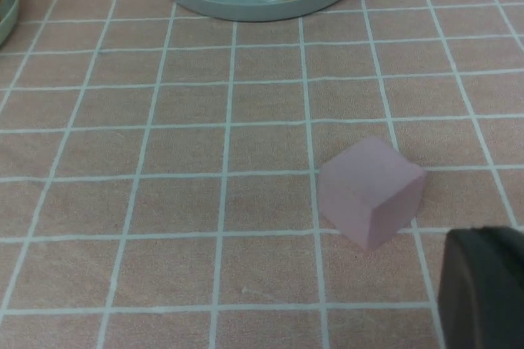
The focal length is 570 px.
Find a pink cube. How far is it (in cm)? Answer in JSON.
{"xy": [368, 179], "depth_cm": 25.5}
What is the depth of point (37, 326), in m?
0.252
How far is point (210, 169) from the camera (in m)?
0.315
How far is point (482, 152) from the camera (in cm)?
31.3
